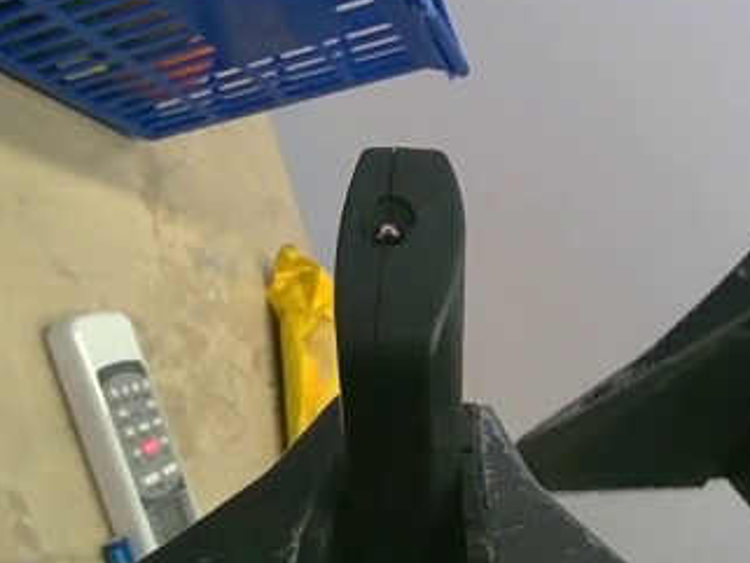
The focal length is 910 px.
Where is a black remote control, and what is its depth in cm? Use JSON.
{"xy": [400, 360], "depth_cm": 8.8}
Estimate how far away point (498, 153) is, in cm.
87.5
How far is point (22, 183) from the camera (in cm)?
42.9
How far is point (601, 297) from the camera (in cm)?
83.7
